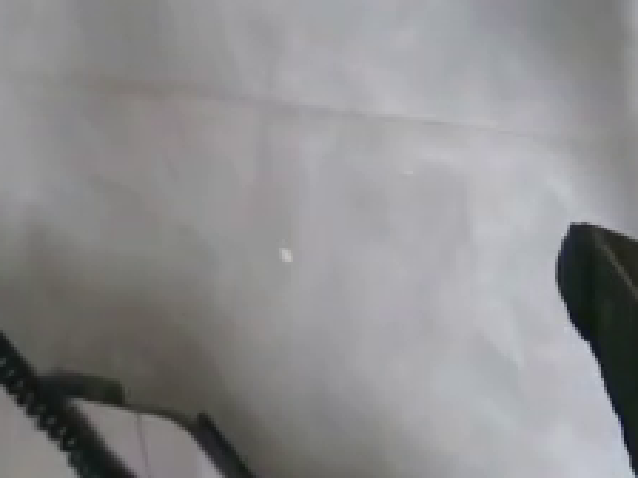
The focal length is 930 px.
> Find the distance between pixel [568, 388] and the camera.
Around 0.733 m.
> How much distance lies between pixel [425, 362] and pixel [81, 32], point to point?
Best guess: 0.400 m.
> In the actual world, pixel [602, 69] is how far from pixel [516, 101]?
Around 0.066 m, point to point.
> Depth reading at pixel [81, 32]?
0.794 m or so.
> Tell me how far into the scene pixel [425, 362] sits, measured from the camera.
About 0.738 m.
> Camera distance of pixel [516, 101]?
Close to 0.766 m.
